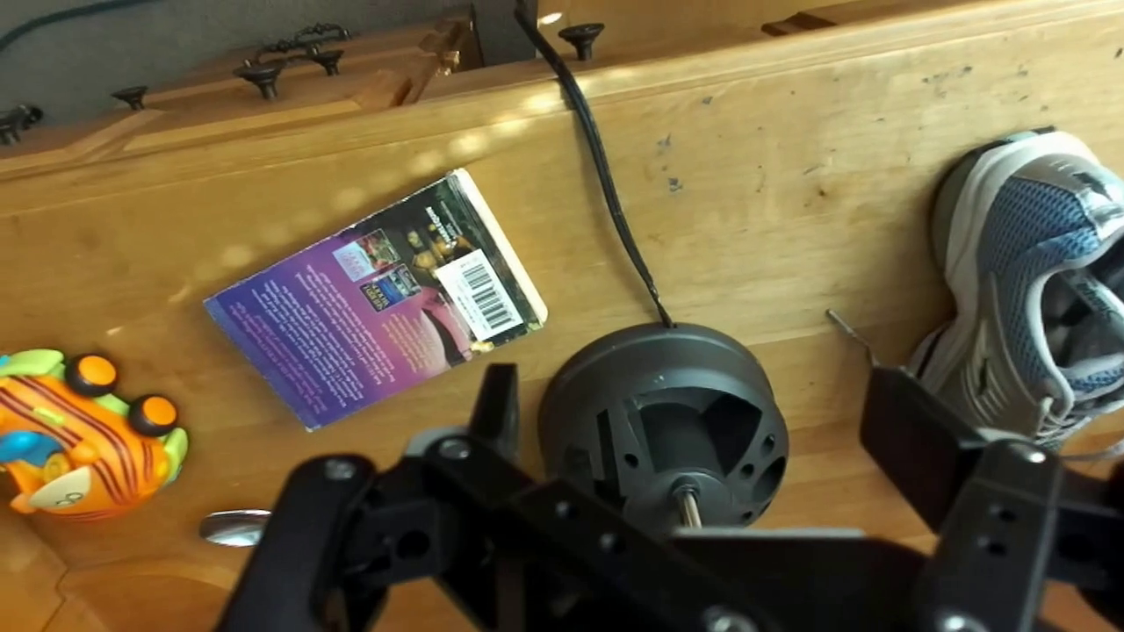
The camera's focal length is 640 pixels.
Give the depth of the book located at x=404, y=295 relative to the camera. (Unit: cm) Maybe 37.3 cm.
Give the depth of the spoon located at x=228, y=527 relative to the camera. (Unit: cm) Maybe 47.7 cm.
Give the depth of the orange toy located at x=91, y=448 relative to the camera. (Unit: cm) Maybe 38.7 cm.
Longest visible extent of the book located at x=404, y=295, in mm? Probably 173 mm.
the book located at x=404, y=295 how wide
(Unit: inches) About 4.1 in across.
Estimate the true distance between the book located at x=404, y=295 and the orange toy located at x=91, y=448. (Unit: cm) Straight line: 21.2 cm.
